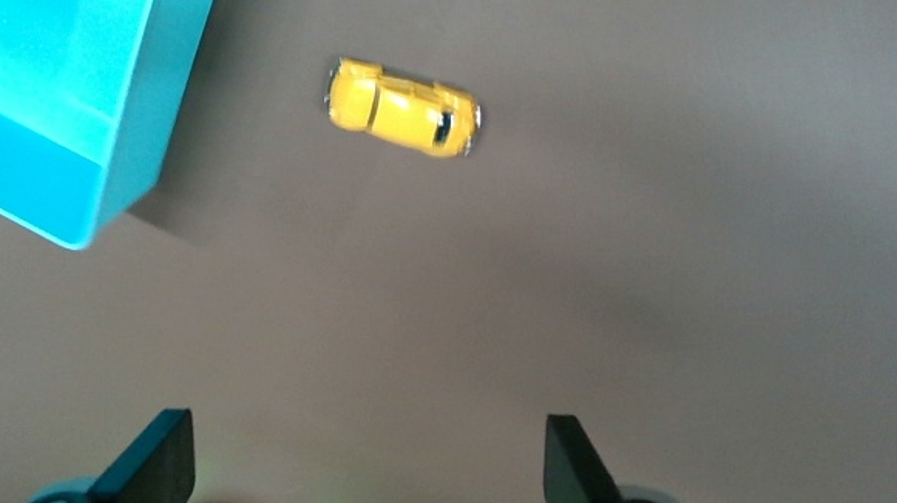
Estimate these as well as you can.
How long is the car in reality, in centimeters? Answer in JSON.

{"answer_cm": 11.0}

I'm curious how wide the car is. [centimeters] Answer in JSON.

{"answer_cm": 4.7}

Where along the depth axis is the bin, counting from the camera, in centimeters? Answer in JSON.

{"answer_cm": 41.7}

